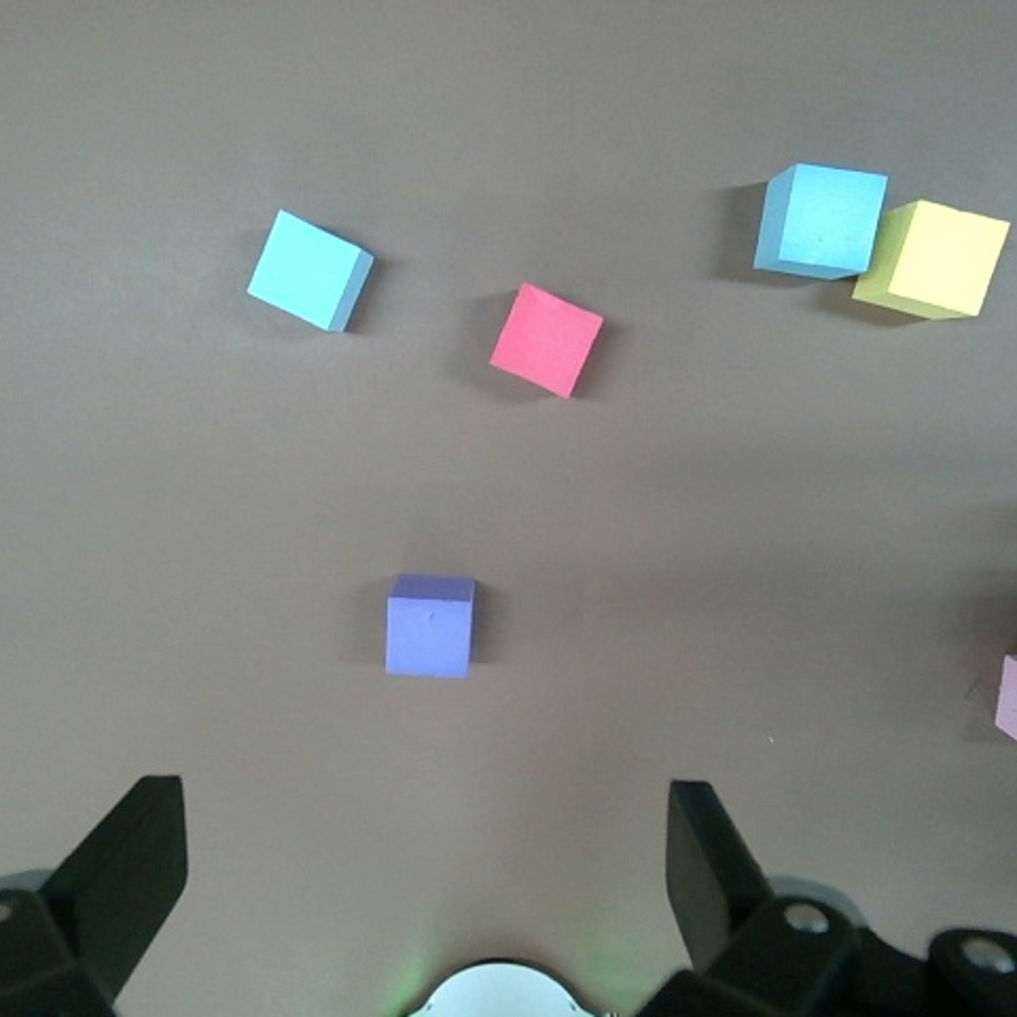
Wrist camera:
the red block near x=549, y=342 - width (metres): 0.060
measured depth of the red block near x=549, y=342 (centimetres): 55.2
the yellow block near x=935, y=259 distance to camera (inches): 20.9
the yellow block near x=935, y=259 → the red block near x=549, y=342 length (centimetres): 25.6
